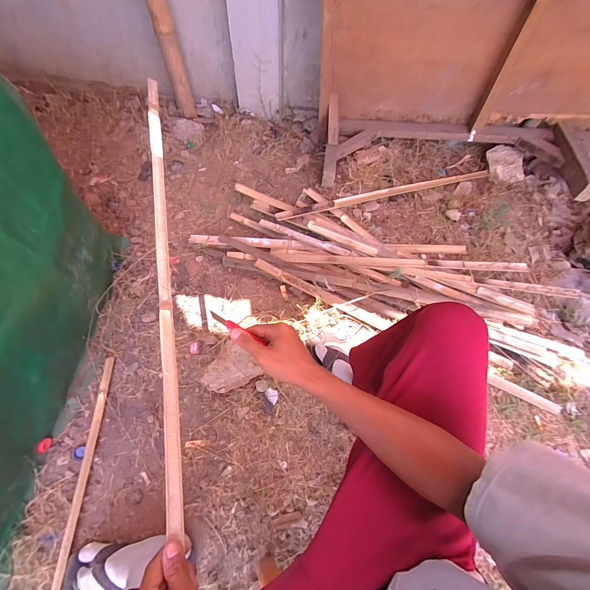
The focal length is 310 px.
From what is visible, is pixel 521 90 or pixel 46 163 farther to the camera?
pixel 521 90

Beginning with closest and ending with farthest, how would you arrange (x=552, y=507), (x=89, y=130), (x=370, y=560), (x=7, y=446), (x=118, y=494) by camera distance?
(x=552, y=507), (x=370, y=560), (x=7, y=446), (x=118, y=494), (x=89, y=130)

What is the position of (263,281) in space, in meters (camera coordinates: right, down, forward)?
(-0.100, -0.044, 0.977)

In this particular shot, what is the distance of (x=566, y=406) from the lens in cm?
84.3

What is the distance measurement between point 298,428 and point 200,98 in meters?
1.363

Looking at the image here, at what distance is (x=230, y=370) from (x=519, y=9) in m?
1.298

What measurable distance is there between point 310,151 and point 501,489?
3.984 feet

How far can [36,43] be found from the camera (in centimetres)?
122.5

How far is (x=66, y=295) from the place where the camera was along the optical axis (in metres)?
0.680

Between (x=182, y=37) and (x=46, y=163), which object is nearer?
(x=46, y=163)

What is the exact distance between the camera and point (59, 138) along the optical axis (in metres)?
1.206

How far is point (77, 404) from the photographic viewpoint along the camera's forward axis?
0.788 meters

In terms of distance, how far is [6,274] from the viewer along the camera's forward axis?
1.713ft

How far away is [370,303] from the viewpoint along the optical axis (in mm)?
905

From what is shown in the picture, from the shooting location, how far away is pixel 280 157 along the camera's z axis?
47.02 inches

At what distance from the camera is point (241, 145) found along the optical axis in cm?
122.3

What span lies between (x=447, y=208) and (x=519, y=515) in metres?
1.065

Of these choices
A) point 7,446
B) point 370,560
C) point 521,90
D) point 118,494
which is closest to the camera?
point 370,560

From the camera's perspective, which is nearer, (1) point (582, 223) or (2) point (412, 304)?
(2) point (412, 304)

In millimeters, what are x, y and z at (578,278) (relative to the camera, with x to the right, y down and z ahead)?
(975, -57, 1051)

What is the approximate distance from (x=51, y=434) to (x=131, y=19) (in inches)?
56.01

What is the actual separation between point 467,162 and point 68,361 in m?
1.524

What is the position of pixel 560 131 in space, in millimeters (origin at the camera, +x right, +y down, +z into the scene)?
(990, -607, 1137)
